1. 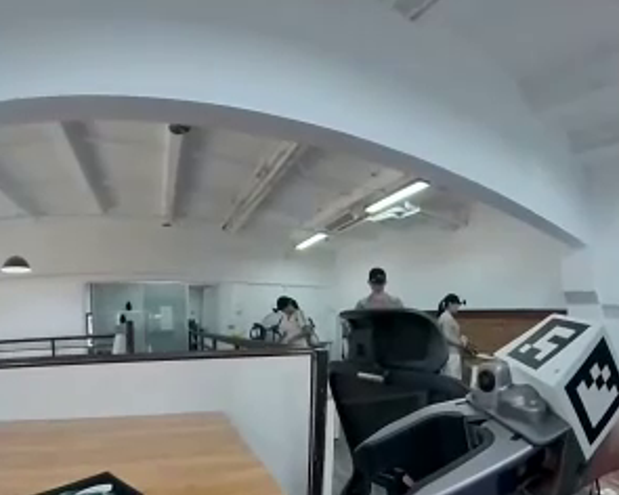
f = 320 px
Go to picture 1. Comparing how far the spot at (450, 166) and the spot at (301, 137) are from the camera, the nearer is the spot at (301, 137).
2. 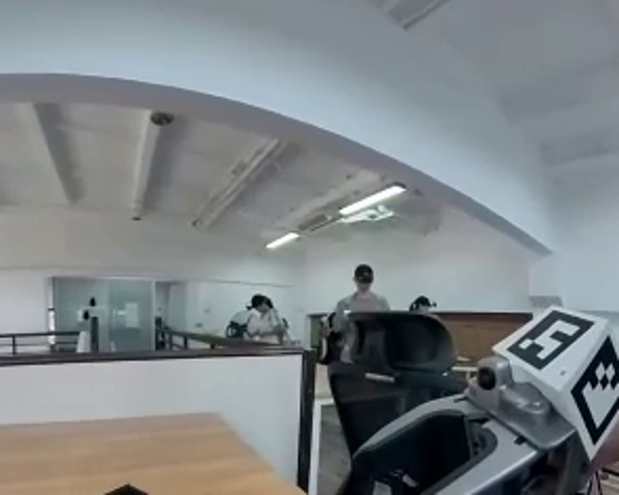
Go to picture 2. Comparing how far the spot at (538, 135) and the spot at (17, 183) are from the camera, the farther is the spot at (17, 183).
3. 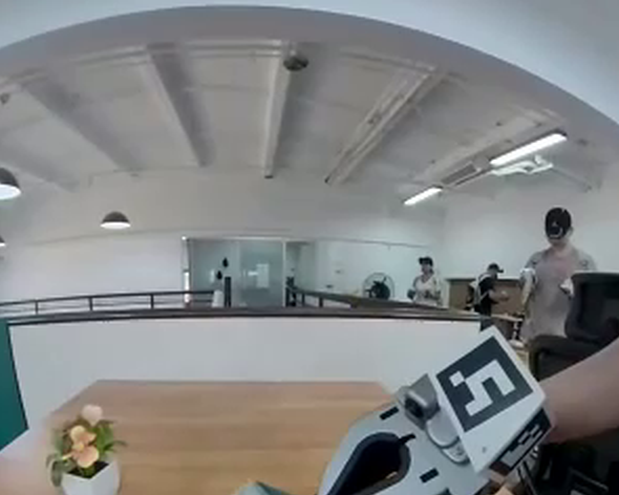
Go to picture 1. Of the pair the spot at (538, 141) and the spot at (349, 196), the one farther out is the spot at (349, 196).
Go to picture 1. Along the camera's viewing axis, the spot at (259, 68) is 1.74 metres out.
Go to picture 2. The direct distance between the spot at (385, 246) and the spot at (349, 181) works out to 1.36 metres.
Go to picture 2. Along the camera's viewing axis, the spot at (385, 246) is 5.67 metres out.
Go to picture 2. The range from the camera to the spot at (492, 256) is 4.27 metres.
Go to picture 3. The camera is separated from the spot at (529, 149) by 3.56 metres.
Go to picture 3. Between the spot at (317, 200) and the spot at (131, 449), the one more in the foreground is the spot at (131, 449).
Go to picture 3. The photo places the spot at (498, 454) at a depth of 0.15 metres.
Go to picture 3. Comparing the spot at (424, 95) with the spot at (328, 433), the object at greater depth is the spot at (424, 95).
